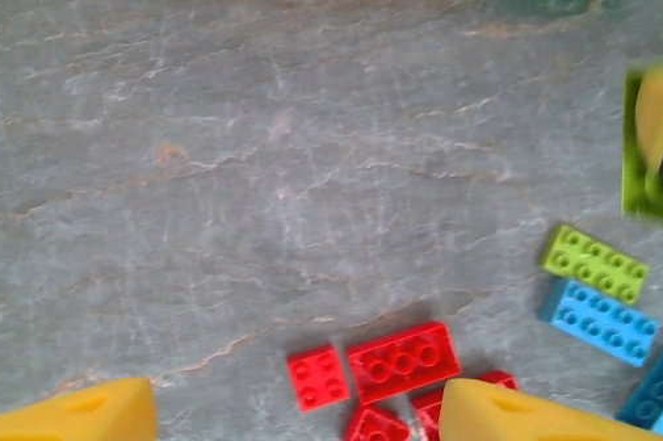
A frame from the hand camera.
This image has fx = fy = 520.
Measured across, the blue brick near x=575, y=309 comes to 3.1 cm.
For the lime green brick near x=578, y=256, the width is 3.0 cm.
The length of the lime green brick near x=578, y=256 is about 6.6 cm.
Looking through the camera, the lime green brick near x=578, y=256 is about 33.7 cm away.
